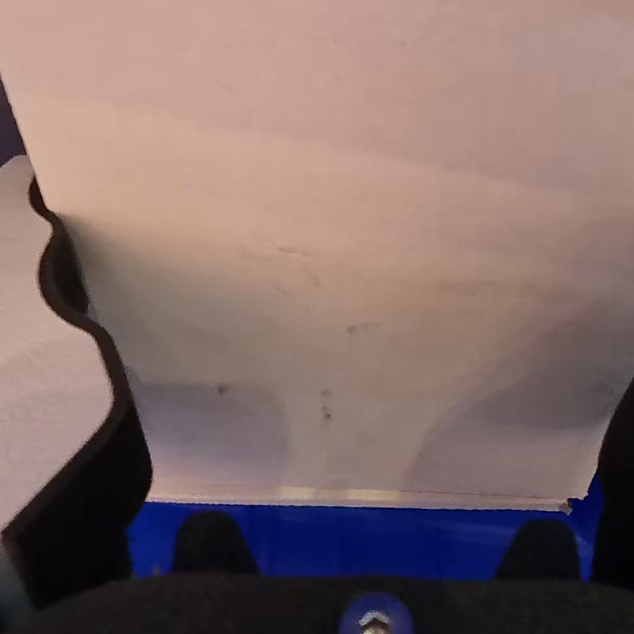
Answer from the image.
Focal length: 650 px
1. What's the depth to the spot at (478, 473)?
156 millimetres
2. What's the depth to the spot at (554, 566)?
61 millimetres
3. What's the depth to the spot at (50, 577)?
74 millimetres
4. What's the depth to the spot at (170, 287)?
117 millimetres
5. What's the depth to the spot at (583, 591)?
57 millimetres
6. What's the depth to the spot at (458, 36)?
76 millimetres
